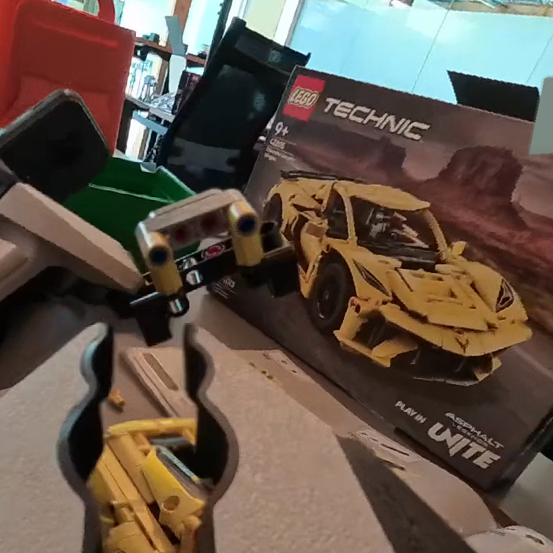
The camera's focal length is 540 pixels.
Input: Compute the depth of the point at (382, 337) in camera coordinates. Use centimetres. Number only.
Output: 54.3
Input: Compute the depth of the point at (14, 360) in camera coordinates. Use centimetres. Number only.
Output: 18.8
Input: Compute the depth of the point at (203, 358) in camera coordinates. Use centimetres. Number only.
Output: 11.7
